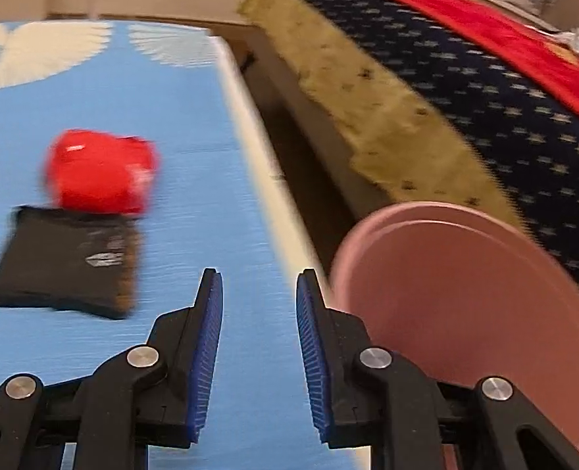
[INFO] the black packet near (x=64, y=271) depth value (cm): 18.8
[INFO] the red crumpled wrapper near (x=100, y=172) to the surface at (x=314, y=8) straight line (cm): 67.4
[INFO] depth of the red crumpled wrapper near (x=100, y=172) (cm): 22.1
